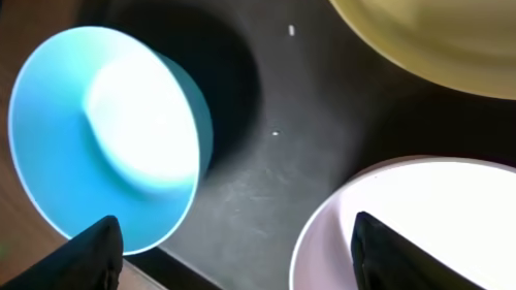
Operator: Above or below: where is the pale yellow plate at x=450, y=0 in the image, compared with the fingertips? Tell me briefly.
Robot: The pale yellow plate at x=450, y=0 appears above the fingertips in the image.
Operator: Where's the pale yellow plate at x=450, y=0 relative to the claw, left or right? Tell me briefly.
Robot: Hmm, right.
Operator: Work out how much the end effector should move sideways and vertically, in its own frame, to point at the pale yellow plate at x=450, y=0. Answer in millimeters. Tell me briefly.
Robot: It's 99 mm right and 59 mm up.
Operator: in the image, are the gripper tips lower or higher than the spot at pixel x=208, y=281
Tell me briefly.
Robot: The gripper tips are higher in the image.
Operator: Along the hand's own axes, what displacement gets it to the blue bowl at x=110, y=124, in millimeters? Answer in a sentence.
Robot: The gripper should go 79 mm left, 21 mm down and 126 mm forward.
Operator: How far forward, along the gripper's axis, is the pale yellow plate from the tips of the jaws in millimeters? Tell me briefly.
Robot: 89 mm more.
